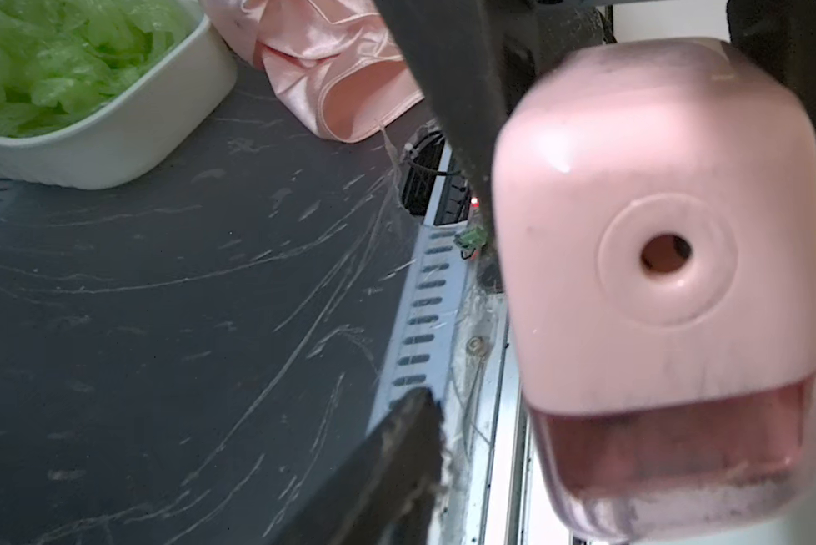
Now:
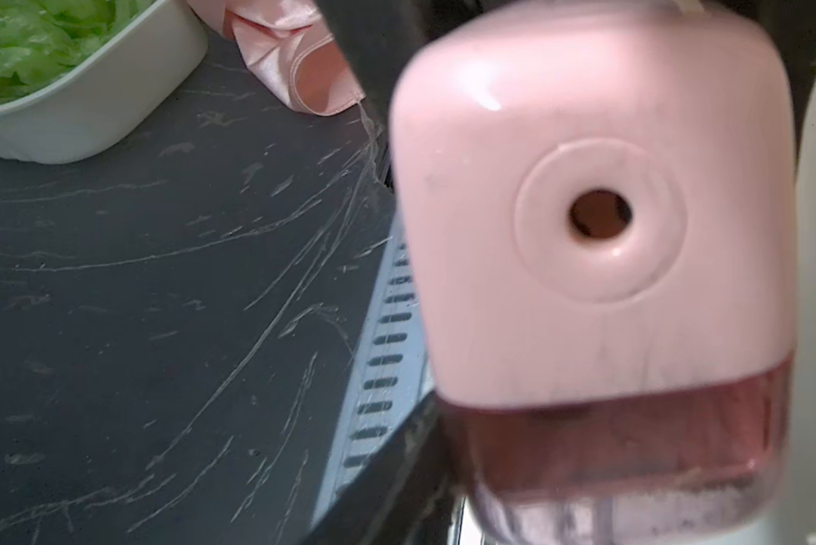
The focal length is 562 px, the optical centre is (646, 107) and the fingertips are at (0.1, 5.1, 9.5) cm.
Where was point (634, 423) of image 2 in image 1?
[683, 428]
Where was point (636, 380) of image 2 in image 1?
[695, 389]
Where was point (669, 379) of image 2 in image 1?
[723, 388]
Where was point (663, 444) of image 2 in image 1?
[709, 445]
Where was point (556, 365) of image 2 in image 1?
[629, 378]
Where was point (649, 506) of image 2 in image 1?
[702, 498]
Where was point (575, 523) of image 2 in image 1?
[637, 515]
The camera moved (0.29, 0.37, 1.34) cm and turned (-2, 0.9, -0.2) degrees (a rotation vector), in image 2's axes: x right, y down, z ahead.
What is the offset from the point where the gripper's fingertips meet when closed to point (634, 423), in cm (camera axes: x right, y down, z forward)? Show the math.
Same point in image 1: (683, 428)
Lens distortion: small, but non-square pixels can throw off triangulation
Depth by eye ≈ 8.1 cm
Right of the camera ≈ -0.2 cm
Down from the camera ≈ 4.2 cm
From the fingertips = (right, down, depth) − fingertips = (-0.2, 4.2, 8.1) − (0.1, 5.1, 9.5) = (-0.3, -0.9, -1.4) cm
Would closing now pinch that exact spot? maybe
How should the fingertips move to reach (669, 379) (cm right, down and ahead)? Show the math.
Same point in image 1: (723, 388)
Lens distortion: small, but non-square pixels can throw off triangulation
Depth by eye ≈ 7.9 cm
Right of the camera ≈ 0.3 cm
Down from the camera ≈ 3.6 cm
From the fingertips = (right, down, depth) − fingertips = (0.3, 3.6, 7.9) − (0.1, 5.1, 9.5) = (0.2, -1.5, -1.6) cm
Would closing now pinch that exact spot? no
